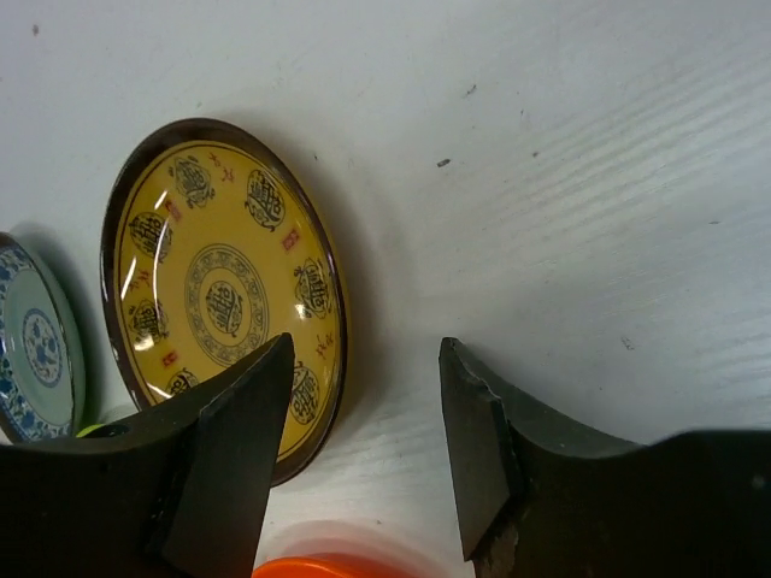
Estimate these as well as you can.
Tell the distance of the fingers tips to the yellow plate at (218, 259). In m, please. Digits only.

0.087

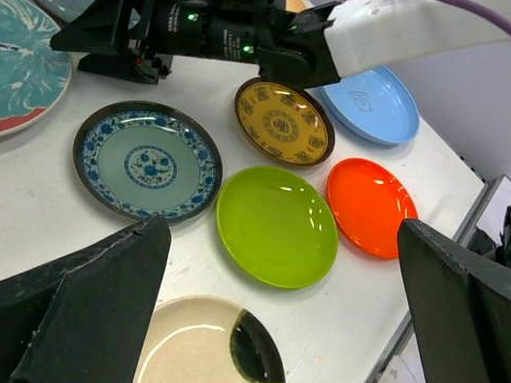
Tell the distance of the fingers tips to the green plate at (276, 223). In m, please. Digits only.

0.334

